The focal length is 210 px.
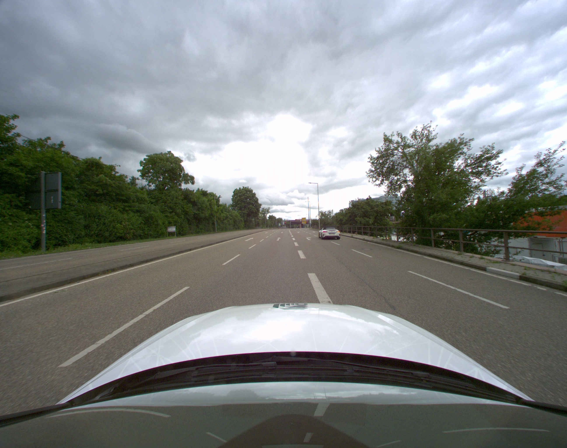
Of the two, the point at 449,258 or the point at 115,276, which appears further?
the point at 449,258

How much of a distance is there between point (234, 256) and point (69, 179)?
16950 mm

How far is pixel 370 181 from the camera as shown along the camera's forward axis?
54.1 feet

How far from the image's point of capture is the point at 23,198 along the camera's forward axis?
13840mm

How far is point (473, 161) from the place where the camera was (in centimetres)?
1420

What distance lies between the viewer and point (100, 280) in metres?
6.22

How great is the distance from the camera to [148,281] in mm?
5972

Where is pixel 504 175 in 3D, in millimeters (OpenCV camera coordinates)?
(13625, -2942, 13306)

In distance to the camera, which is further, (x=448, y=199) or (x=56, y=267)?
(x=448, y=199)

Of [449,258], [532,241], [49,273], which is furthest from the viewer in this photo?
[532,241]

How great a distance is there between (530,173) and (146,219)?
31049 millimetres

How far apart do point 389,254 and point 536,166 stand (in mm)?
8574

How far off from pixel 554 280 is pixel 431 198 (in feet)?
24.2

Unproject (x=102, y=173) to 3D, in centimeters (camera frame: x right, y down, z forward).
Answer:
(-1782, -472, 2047)

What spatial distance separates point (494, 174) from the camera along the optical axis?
13.6m

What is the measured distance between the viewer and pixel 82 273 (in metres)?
6.71

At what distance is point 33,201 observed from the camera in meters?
14.1

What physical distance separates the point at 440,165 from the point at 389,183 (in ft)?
13.2

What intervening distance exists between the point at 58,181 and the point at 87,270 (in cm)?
1177

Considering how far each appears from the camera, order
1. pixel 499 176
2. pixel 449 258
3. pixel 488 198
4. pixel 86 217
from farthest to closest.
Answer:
pixel 86 217, pixel 499 176, pixel 488 198, pixel 449 258

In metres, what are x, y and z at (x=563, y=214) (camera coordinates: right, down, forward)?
(23.51, -0.67, 18.09)

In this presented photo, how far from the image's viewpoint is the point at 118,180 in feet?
70.3

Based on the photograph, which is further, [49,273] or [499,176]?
[499,176]
